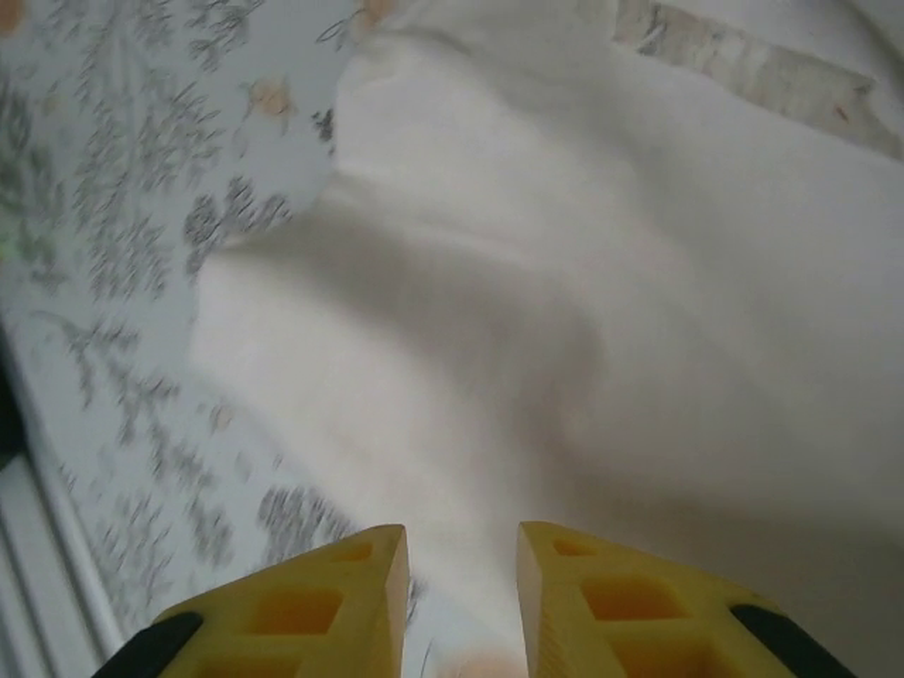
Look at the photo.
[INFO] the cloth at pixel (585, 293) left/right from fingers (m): right 0.029
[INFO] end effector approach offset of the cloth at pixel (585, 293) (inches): 1.9
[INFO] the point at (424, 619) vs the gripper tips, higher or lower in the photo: lower
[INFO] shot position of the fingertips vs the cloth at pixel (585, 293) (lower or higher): lower
